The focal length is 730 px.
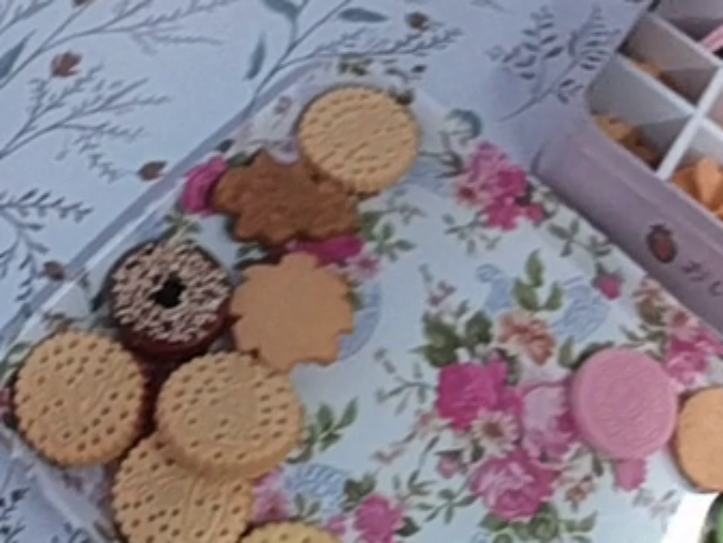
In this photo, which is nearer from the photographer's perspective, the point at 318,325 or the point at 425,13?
the point at 318,325

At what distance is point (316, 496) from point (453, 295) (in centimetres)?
9.3

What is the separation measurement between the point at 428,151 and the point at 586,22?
5.01 inches

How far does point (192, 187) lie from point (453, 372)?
121 mm

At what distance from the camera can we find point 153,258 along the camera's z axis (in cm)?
25.5

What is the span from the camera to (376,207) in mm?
291

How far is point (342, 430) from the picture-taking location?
254 mm

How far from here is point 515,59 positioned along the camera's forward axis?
335mm

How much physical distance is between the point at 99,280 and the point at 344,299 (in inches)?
3.58

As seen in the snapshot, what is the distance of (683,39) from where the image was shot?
0.289 metres

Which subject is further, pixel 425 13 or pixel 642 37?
pixel 425 13

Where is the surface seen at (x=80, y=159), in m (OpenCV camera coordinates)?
(-0.117, -0.048, 0.290)

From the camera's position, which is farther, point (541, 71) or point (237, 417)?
point (541, 71)

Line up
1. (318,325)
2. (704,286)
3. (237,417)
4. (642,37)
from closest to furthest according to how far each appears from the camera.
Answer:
(237,417)
(318,325)
(704,286)
(642,37)

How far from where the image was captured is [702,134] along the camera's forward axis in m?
0.272

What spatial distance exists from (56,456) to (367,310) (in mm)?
125

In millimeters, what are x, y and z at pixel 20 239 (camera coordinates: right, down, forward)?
(-137, -15, 274)

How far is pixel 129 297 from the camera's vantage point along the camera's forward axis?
0.248m

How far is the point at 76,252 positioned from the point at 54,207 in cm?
2.3

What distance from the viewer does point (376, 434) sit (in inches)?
10.04

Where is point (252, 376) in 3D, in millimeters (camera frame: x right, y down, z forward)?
(-37, 35, 246)

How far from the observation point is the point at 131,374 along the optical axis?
244 mm

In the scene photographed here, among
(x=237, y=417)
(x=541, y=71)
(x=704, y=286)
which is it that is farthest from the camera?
(x=541, y=71)
